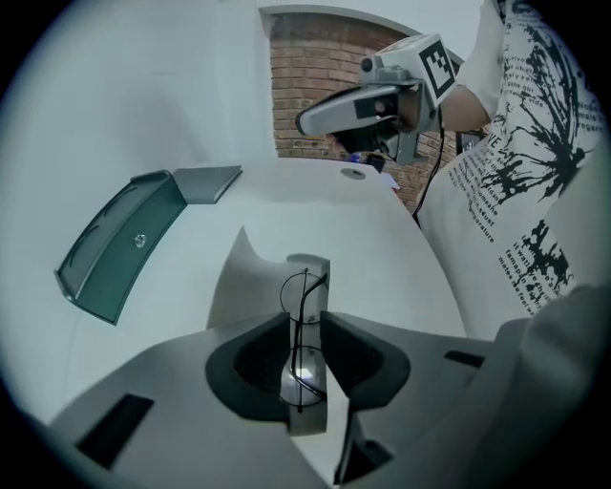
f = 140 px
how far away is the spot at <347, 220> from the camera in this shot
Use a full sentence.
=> Looking through the camera, the spot at <347, 220> is about 9.6 inches away.
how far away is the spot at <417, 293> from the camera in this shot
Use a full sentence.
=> Looking through the camera, the spot at <417, 293> is about 6.3 inches away.
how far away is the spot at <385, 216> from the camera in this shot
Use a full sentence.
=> Looking through the camera, the spot at <385, 216> is about 10.2 inches away.
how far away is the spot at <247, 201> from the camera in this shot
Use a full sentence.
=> Looking through the camera, the spot at <247, 201> is about 10.4 inches away.
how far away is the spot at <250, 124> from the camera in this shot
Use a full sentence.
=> Looking through the camera, the spot at <250, 124> is about 22.8 inches away.
